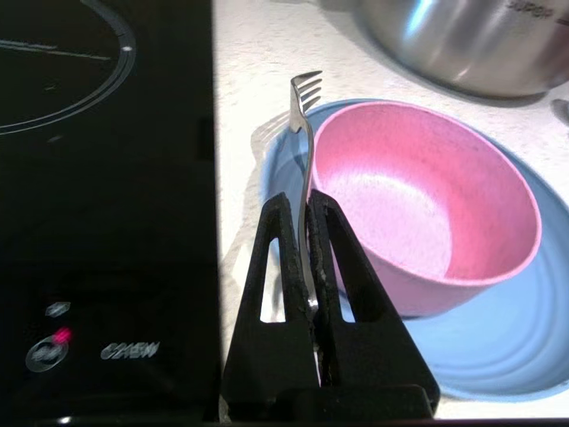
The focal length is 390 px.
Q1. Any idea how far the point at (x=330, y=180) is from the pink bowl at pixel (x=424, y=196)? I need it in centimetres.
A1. 6.0

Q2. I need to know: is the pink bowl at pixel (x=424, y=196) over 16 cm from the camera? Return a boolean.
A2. True

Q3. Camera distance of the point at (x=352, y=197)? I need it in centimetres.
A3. 23.2

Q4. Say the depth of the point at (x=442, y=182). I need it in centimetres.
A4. 23.5

